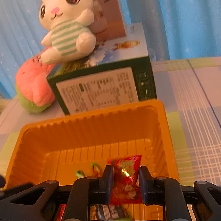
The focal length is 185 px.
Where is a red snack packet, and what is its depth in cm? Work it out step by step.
Pixel: (126, 177)
Opposite edges: (124, 156), (128, 203)
Size in the image = sqrt((128 - 124)^2 + (203 - 156)^2) = 47 px
Physical size: about 3.7 cm
Distance = focal length * physical size / size in the image = 185 * 3.7 / 47 = 14.6 cm
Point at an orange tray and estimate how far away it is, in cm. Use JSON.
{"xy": [86, 128], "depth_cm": 31.2}
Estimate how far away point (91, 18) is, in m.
0.292
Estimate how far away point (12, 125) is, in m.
0.467
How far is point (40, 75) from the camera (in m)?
0.408
